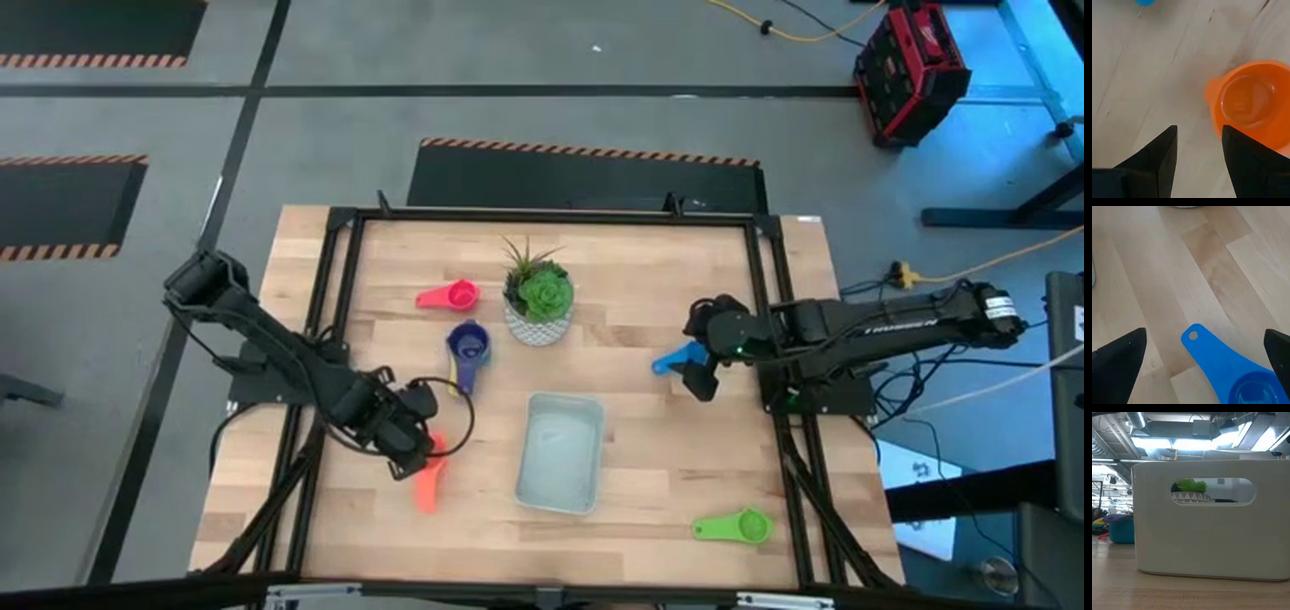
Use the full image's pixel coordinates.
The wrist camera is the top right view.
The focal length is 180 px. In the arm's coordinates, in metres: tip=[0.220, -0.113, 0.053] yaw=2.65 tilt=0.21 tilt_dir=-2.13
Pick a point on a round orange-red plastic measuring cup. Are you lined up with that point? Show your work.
Round orange-red plastic measuring cup: at (1263, 104)
Going straight down, the gripper lands at: (1192, 111)
Error right in the picture ≈ 0.062 m
Error up in the picture ≈ 0.009 m
Picture right, in the arm's axes = (cos(yaw), sin(yaw)) = (cos(2.65), sin(2.65)) = (-0.882, 0.472)
Picture up, in the arm's axes = (-sin(yaw), cos(yaw)) = (-0.472, -0.882)
Move = error right × picture right + error up × picture up = 0.062 × (-0.882, 0.472) + 0.009 × (-0.472, -0.882) = (-0.059, 0.021) m
Goal = tip + move = (0.220, -0.113) + (-0.059, 0.021) = (0.161, -0.092) m
Length of the move = √((-0.059)² + 0.021²) = 0.063 m
Lined up (within 0.02 m)? 0.063 ≥ 0.02, so no
